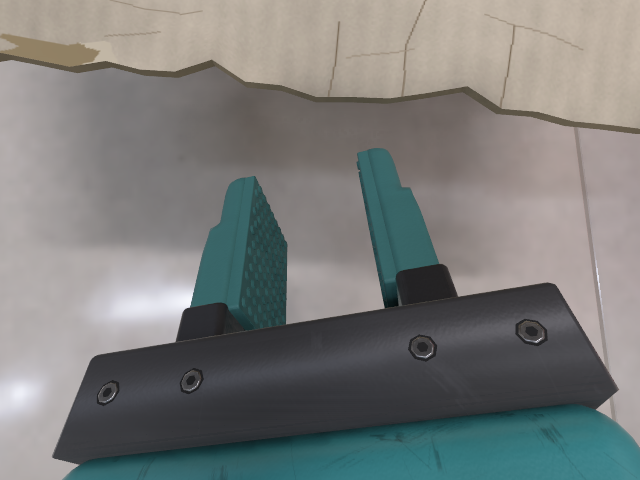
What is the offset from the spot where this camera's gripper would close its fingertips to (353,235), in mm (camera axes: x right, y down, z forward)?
(26, 10, 130)

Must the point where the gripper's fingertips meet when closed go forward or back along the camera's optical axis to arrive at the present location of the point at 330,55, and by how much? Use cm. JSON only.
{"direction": "back", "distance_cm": 3.4}

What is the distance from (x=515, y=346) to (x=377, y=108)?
0.799 ft

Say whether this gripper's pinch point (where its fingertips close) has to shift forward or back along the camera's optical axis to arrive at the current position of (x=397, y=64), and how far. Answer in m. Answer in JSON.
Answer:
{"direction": "back", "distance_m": 0.036}

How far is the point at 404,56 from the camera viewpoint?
95mm

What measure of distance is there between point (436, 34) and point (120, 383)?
0.11 metres

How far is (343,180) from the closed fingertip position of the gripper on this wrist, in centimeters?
13.8

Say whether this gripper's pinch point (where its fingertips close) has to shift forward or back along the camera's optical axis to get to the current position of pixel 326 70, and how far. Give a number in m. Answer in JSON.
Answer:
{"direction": "back", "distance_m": 0.033}

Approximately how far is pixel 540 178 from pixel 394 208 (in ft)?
0.76

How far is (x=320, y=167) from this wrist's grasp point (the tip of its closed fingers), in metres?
0.14

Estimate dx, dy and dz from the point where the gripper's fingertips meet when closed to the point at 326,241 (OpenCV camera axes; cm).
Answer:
(0.6, 1.4, 12.9)

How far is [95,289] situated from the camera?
0.25 m

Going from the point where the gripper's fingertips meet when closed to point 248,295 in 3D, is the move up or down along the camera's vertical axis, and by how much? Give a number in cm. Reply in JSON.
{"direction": "down", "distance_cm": 2.8}

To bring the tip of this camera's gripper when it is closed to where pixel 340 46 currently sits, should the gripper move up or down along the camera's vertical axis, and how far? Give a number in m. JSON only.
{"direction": "up", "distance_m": 0.040}

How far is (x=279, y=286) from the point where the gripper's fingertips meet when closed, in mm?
33

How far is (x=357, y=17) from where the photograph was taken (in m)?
0.10

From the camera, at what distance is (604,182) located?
26.7 centimetres

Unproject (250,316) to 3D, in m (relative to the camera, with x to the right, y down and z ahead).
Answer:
(-0.018, 0.020, 0.091)

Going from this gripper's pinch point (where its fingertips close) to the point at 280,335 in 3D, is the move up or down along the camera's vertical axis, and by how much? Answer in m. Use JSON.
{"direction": "down", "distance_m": 0.032}

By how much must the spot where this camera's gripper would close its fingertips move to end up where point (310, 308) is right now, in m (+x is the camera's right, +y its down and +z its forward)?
(-0.006, 0.063, 0.124)
